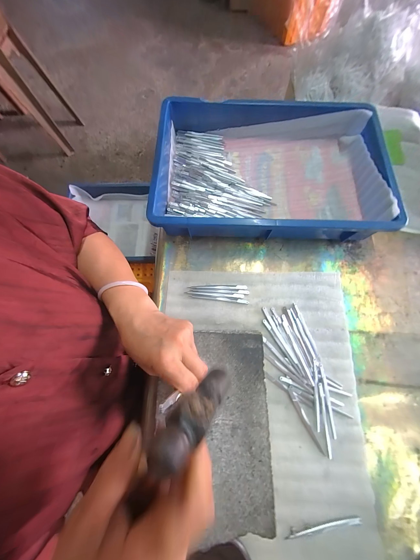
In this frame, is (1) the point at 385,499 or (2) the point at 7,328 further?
(1) the point at 385,499

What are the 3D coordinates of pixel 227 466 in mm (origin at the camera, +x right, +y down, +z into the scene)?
(22, 234, 250)

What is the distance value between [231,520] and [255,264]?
35.6 centimetres

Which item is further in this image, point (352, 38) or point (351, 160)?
point (352, 38)

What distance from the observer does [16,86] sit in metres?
0.897

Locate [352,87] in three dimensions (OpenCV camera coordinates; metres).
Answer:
(0.532, -0.717, 0.742)

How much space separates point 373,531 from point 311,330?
274mm

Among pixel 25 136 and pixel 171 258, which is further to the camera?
pixel 25 136

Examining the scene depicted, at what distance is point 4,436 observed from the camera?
0.159 metres

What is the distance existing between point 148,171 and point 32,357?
119.2cm

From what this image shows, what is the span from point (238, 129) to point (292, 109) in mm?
113

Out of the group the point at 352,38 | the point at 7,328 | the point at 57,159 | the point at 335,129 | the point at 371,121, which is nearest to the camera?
the point at 7,328

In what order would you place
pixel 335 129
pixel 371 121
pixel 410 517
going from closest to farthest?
1. pixel 410 517
2. pixel 371 121
3. pixel 335 129

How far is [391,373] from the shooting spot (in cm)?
33.0

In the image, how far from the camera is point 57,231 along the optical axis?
25.5 centimetres

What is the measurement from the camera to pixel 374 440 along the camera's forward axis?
30.5 centimetres

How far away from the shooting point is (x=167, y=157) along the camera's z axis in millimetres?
433

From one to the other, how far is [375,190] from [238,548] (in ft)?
1.967

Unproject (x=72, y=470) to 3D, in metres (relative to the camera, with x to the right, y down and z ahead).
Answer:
(-0.135, 0.186, 0.195)

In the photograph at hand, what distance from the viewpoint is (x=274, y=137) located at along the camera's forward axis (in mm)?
456

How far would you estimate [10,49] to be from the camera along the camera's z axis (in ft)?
2.915

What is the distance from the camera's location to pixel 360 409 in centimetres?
32.0

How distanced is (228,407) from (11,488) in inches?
8.36
